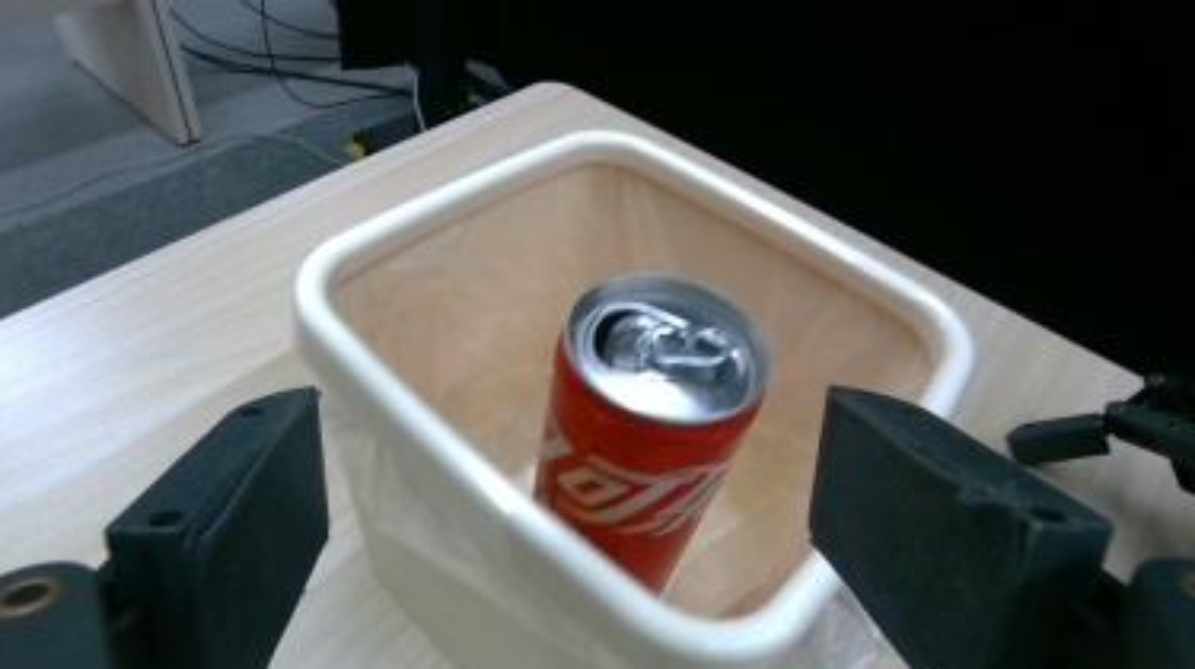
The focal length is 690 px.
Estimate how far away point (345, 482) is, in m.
0.323
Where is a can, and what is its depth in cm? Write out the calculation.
Pixel: (661, 358)
Endpoints: (553, 372), (728, 464)
Apparent span = √((728 - 553)² + (464 - 372)²) = 198 px
True span ≈ 5.2 cm
Depth = focal length × true span / apparent span = 690 × 5.2 / 198 = 18.1 cm
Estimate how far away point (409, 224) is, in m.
0.212
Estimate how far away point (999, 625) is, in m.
0.067
